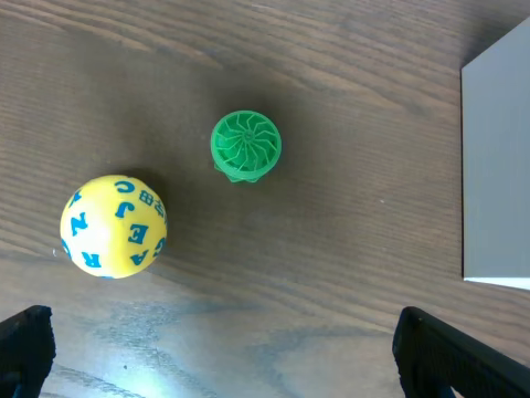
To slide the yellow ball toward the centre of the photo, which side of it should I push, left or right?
left

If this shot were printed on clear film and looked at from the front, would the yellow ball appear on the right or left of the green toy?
left

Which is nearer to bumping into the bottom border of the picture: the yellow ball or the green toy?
the yellow ball

